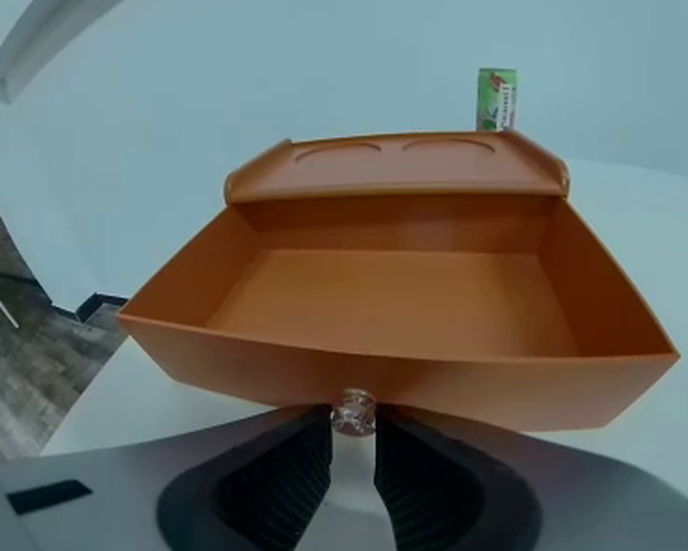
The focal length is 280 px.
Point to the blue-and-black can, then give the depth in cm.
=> I don't see a blue-and-black can.
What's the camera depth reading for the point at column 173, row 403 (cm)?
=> Its depth is about 14.8 centimeters.
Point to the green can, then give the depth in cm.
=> column 499, row 99, 31.6 centimeters
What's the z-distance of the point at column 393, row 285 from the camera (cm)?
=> Around 18.9 centimeters.
